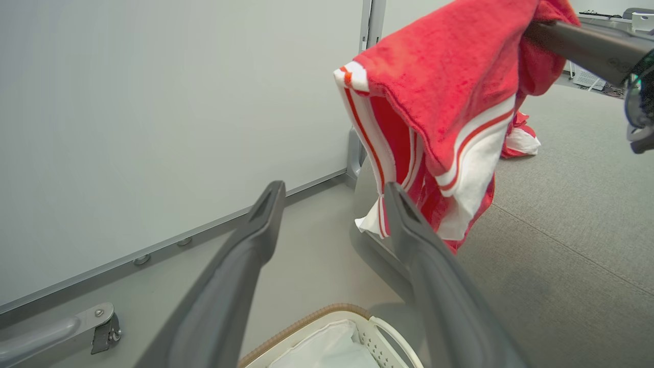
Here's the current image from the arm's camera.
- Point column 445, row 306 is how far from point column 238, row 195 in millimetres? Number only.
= 667
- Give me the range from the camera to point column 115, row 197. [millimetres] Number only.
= 482
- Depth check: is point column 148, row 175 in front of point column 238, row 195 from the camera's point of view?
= Yes.
